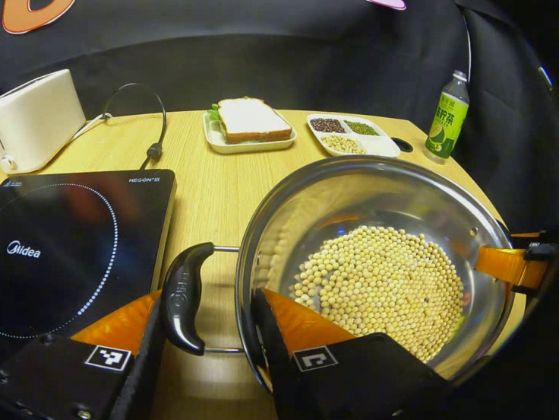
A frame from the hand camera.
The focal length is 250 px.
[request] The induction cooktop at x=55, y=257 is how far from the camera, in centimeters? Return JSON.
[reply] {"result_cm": 12.6}
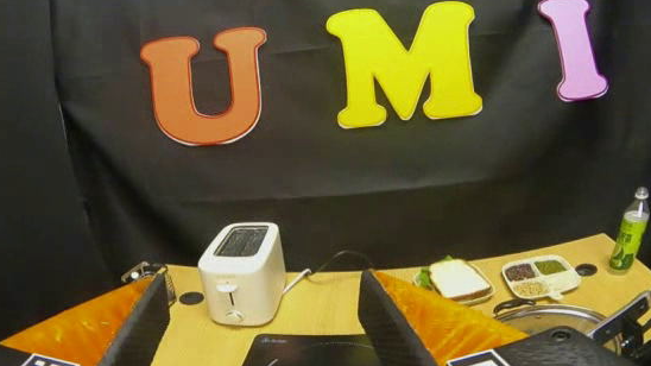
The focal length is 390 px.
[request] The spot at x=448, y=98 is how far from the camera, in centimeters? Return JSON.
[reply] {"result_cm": 82.4}
